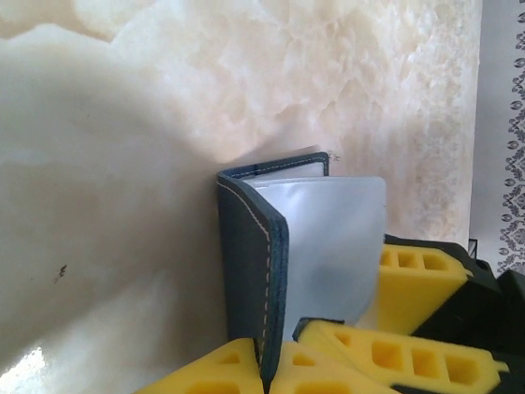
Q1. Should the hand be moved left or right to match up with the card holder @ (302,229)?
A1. right

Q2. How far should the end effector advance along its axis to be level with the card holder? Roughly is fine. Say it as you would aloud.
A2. six centimetres

